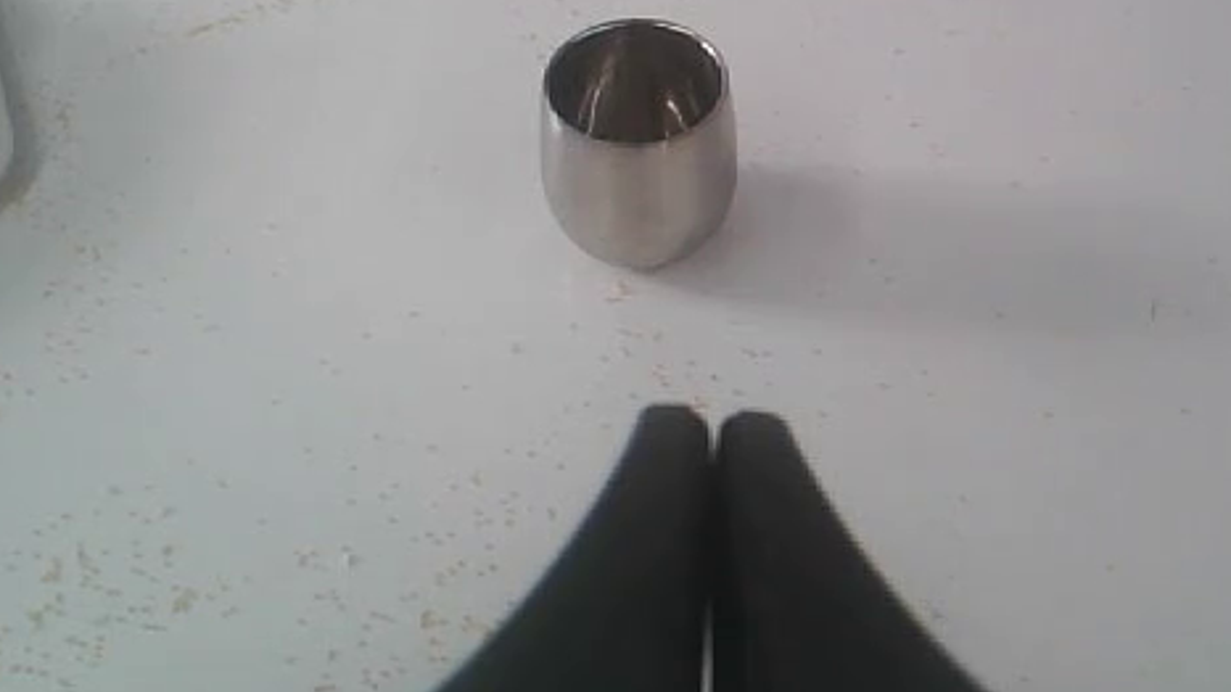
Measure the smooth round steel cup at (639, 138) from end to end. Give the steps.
Physical span ≈ 9.4 cm
Endpoints: (639, 19), (639, 268)
Span in pixels = 268 - 19 = 249 px
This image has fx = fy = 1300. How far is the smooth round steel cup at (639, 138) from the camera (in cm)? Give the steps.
Distance = focal length * physical span / span in pixels = 1300 * 9.4 / 249 = 49.1 cm
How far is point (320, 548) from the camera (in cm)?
42.7
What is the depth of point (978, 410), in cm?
45.8
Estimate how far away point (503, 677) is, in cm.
7.4
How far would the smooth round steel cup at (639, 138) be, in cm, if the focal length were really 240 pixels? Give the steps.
Distance = focal length * physical span / span in pixels = 240 * 9.4 / 249 = 9.1 cm
